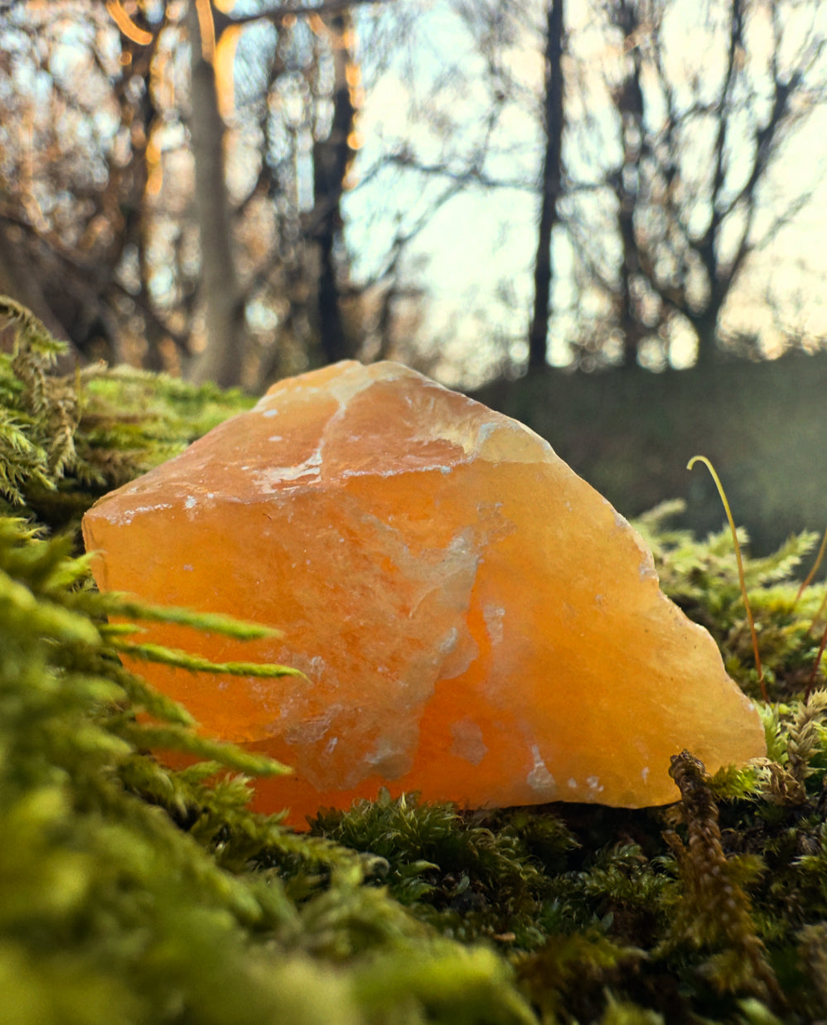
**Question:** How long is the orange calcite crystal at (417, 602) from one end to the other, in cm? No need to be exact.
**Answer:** 6cm

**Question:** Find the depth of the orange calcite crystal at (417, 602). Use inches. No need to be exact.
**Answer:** 3in

